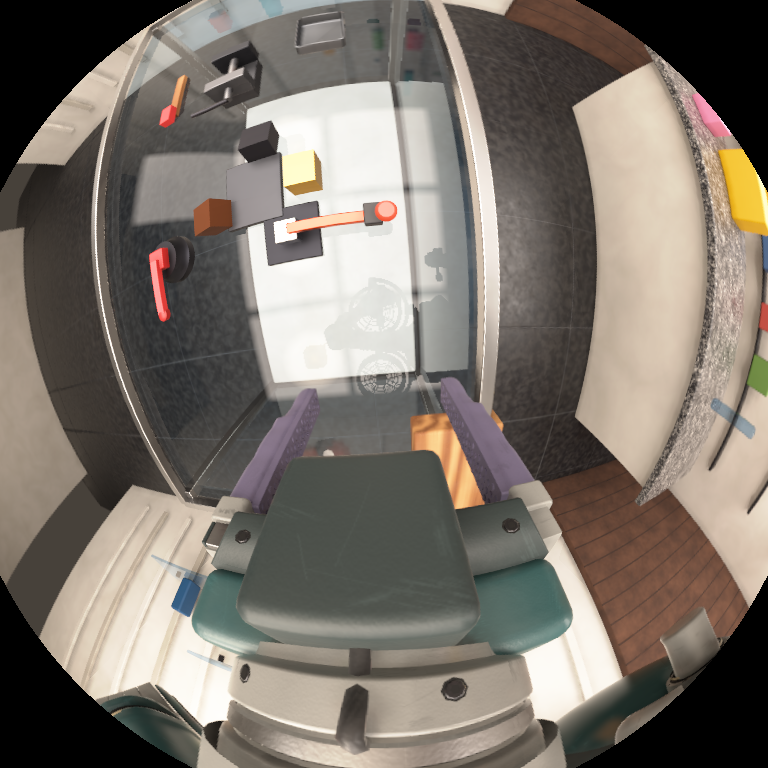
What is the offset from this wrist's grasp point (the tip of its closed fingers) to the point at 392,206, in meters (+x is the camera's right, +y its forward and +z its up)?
(0.014, 0.096, 0.224)

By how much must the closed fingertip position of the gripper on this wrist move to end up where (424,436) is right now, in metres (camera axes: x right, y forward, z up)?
(0.069, 0.245, -0.079)

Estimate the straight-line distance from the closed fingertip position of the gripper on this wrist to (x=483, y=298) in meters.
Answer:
0.265

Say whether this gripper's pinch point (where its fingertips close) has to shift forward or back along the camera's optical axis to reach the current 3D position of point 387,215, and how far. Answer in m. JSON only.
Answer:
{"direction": "forward", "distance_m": 0.101}

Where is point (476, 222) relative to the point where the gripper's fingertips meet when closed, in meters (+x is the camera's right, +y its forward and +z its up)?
(0.139, 0.143, 0.244)

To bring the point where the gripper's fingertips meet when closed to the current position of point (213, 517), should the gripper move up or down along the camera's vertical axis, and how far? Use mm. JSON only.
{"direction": "down", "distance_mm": 37}

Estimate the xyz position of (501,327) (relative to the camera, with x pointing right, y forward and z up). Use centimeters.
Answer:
(62.4, 125.6, 30.0)

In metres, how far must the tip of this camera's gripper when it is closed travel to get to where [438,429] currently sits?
0.273

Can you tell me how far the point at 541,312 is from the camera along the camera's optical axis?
1215 mm

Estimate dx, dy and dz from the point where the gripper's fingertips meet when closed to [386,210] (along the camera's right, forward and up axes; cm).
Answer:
(0.6, 9.8, 21.9)

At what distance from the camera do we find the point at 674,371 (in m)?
0.635

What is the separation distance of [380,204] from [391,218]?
23 mm

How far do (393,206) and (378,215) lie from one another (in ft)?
0.072

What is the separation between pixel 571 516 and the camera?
1386mm

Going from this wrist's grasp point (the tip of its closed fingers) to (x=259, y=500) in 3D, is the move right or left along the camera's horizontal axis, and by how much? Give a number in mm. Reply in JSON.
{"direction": "left", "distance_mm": 40}

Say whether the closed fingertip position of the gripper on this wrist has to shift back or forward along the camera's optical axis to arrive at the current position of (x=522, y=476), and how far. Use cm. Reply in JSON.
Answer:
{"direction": "back", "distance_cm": 9.2}

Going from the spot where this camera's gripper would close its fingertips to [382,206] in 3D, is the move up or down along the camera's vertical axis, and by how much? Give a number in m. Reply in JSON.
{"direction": "up", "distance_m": 0.224}

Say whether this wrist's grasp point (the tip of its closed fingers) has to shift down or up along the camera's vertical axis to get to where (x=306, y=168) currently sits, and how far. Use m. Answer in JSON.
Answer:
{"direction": "up", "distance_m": 0.298}

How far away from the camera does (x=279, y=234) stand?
30.2cm
